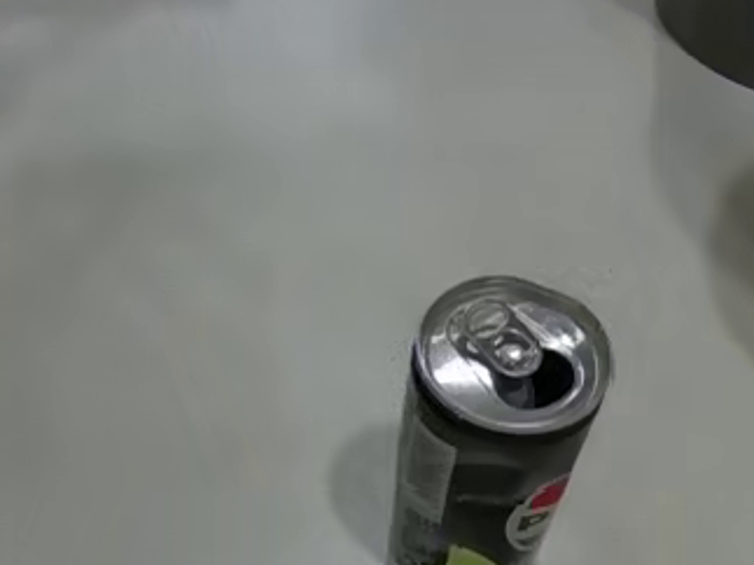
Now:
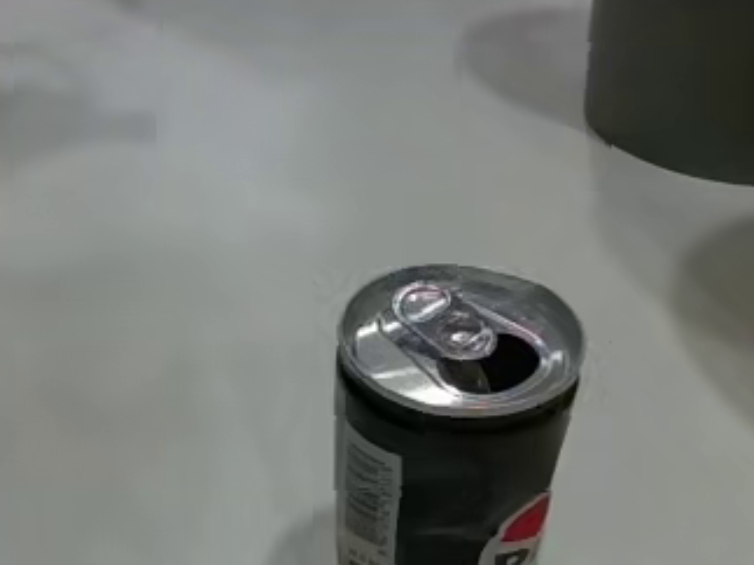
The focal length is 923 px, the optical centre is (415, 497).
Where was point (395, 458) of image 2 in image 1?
[451, 448]
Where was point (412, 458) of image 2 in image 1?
[464, 450]
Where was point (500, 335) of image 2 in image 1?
[545, 351]
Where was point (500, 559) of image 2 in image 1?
[525, 518]
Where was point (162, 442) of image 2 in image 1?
[241, 350]
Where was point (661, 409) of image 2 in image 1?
[681, 349]
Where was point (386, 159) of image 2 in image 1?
[453, 46]
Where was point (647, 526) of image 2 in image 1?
[652, 462]
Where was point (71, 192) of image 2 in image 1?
[149, 66]
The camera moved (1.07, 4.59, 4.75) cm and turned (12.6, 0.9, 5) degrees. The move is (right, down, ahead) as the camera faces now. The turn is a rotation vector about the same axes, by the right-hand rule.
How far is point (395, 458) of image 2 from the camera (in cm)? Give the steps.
In image 1: (451, 448)
Lens distortion: small
With the camera's turn undone = (451, 448) rotated by (-12.6, -0.9, -5) degrees = (441, 650)
Shift in y = 650 − 458 = 192 px
Pixels from centre = 650 − 497 = 153 px
Depth = (focal length × move down − pixels from centre × move ahead) / shift = (923 × 4.59 − 153 × 4.75) / 192 = (4236.57 − 726.75) / 192 = 3509.82 / 192 = 18.3 cm
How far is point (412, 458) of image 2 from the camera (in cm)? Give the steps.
In image 1: (464, 450)
Lens distortion: small
With the camera's turn undone = (464, 450) rotated by (-12.6, -0.9, -5) degrees = (455, 651)
Shift in y = 651 − 458 = 193 px
Pixels from centre = 651 − 497 = 154 px
Depth = (focal length × move down − pixels from centre × move ahead) / shift = (923 × 4.59 − 154 × 4.75) / 193 = (4236.57 − 731.5) / 193 = 3505.07 / 193 = 18.2 cm
